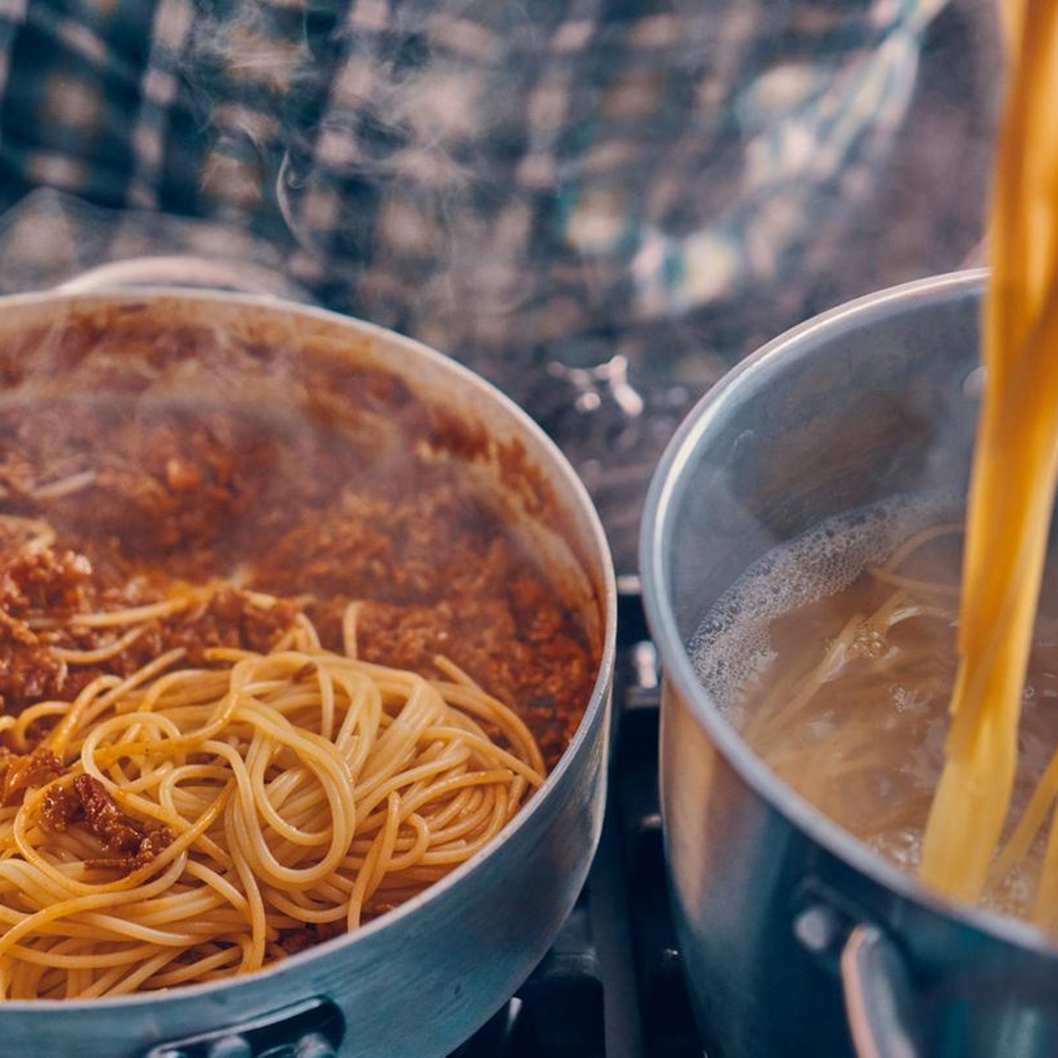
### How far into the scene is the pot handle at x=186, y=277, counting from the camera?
Around 759 mm

